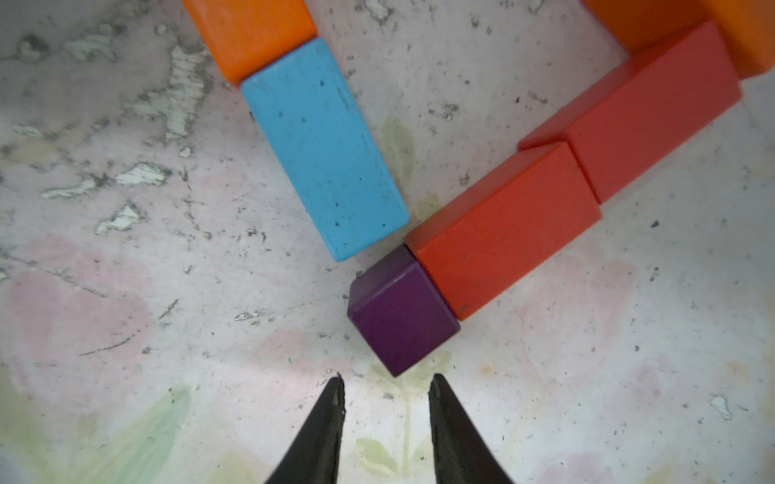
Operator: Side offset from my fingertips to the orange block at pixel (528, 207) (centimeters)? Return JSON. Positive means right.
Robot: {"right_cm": 4.7}
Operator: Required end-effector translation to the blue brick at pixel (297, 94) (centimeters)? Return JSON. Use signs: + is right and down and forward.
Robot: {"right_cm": -2.6, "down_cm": -8.7, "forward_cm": 2.6}
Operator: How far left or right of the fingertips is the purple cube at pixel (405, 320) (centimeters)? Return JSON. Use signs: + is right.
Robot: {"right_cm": 0.7}
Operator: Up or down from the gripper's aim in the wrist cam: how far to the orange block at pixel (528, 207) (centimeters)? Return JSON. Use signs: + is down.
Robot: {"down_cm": -5.6}
